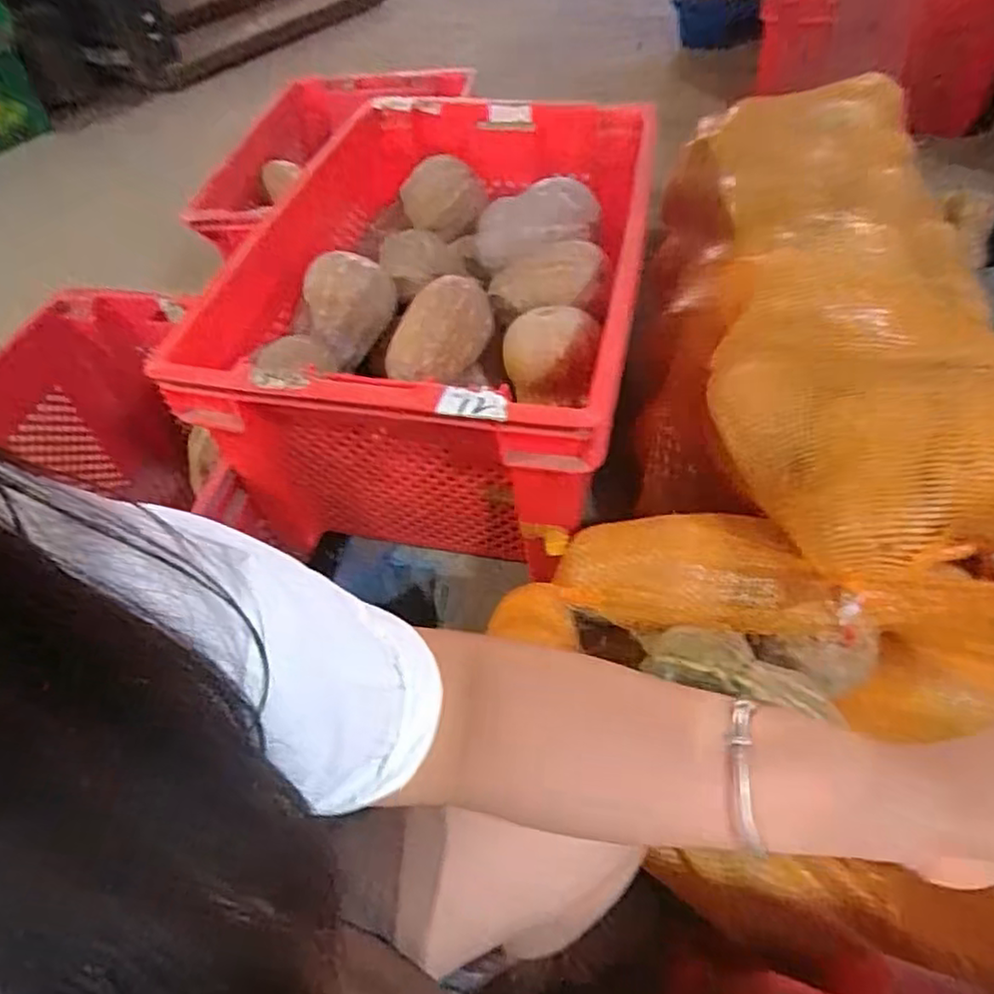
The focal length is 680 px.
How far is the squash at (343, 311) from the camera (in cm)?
78.0
